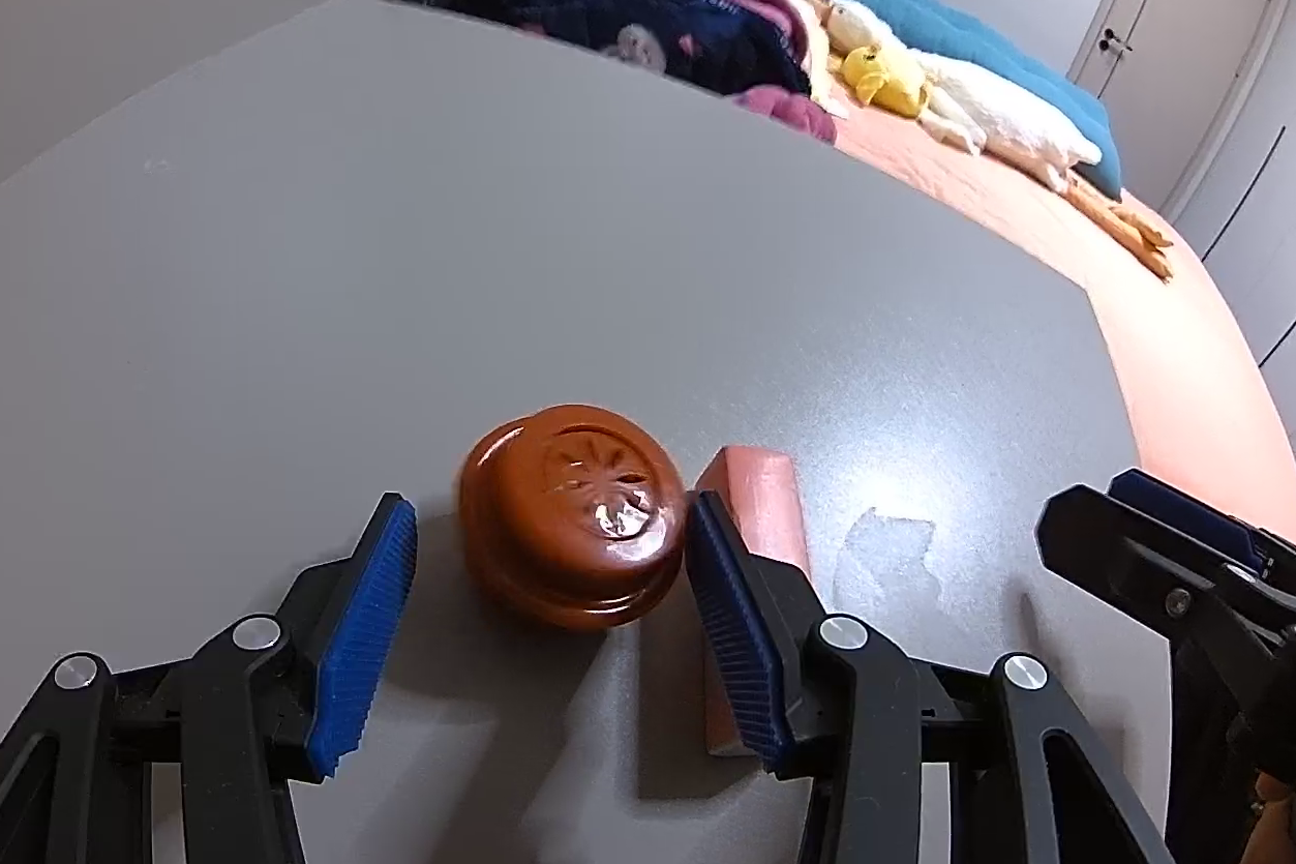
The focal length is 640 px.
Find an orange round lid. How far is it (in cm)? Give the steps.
Pixel: (570, 500)
Opposite edges: (460, 517), (683, 517)
Size in the image = 683 - 460 = 223 px
Physical size: about 4.0 cm
Depth = focal length * physical size / size in the image = 640 * 4.0 / 223 = 11.5 cm
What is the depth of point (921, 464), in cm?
17.3
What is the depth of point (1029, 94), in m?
1.21
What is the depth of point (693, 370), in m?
0.18
